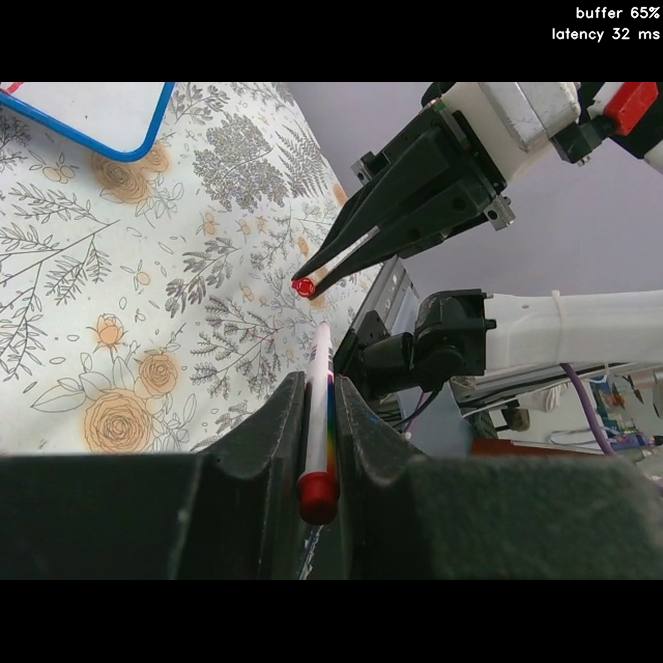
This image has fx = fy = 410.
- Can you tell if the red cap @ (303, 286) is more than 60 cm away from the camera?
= No
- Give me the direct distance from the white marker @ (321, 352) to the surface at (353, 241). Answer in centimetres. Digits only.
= 10.6
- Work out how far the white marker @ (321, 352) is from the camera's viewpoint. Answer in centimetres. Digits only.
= 16.9
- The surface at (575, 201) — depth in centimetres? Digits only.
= 57.0
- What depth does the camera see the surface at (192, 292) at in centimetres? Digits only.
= 29.8
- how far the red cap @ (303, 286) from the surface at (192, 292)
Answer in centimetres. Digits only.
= 9.1
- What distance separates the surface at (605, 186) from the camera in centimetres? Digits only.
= 54.8
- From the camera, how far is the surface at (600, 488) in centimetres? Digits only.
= 3.2
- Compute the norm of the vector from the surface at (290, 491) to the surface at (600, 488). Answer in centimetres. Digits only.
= 6.0
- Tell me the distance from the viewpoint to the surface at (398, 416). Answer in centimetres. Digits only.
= 51.7
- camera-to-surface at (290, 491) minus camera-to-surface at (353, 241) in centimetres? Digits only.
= -16.9
